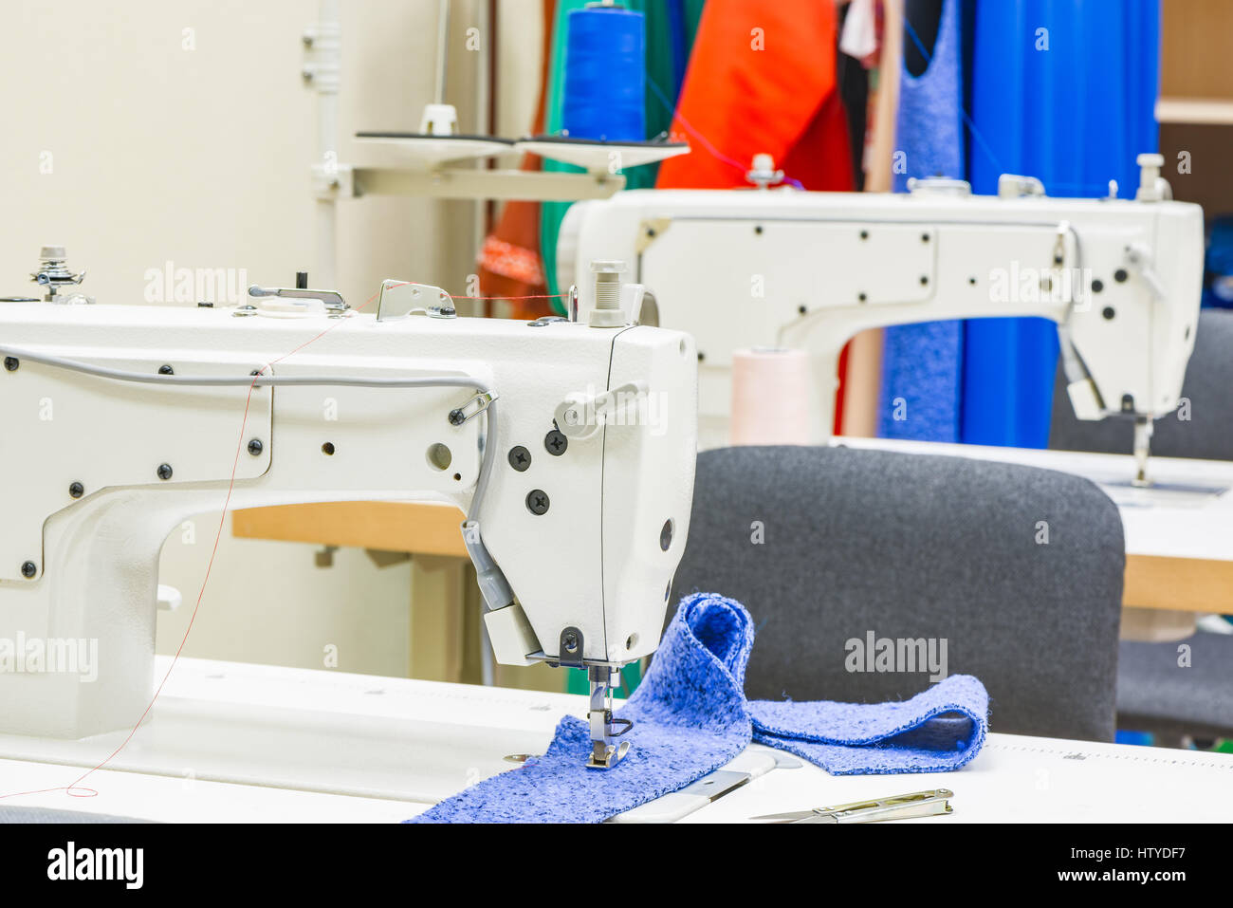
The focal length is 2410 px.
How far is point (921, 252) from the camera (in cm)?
196.1
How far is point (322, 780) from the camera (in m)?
1.297
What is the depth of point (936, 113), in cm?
251.0
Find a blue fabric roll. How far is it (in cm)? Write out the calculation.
Position in the image: (716, 731)
Opposite edges: (411, 821), (983, 693)
Apparent span = √((983 − 411)² + (821 − 693)²) = 586 px
True span ≈ 33.2 cm
Distance = focal length × true span ÷ apparent span = 2410 × 33.2 ÷ 586 = 136.5 cm
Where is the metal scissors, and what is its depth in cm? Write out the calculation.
Position in the image: (874, 808)
Opposite edges: (750, 818), (952, 796)
Apparent span = √((952 − 750)² + (818 − 796)²) = 203 px
True span ≈ 10.6 cm
Distance = focal length × true span ÷ apparent span = 2410 × 10.6 ÷ 203 = 125.8 cm
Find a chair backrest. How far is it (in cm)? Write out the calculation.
Position in the image: (913, 580)
Opposite edges: (691, 525), (1117, 624)
Apparent span = √((1117 − 691)² + (624 − 525)²) = 437 px
True span ≈ 28.7 cm
Distance = focal length × true span ÷ apparent span = 2410 × 28.7 ÷ 437 = 158.3 cm
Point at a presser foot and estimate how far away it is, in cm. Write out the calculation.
Position in the image: (604, 721)
Opposite edges: (600, 665), (608, 769)
Apparent span = √((608 − 600)² + (769 − 665)²) = 104 px
True span ≈ 5.6 cm
Distance = focal length × true span ÷ apparent span = 2410 × 5.6 ÷ 104 = 129.8 cm
